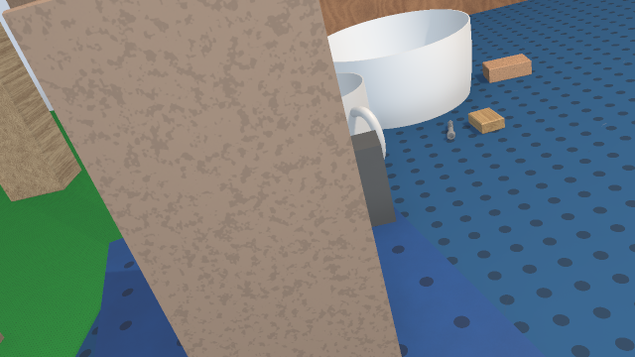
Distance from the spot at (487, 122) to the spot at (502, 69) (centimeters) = 16
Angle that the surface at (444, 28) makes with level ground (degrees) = 88
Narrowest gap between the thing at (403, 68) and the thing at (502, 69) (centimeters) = 2
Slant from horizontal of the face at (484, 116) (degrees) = 0
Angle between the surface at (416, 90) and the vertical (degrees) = 5
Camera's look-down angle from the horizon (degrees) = 28
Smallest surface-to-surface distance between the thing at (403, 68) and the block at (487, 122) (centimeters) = 4
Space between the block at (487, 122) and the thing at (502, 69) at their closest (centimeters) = 11
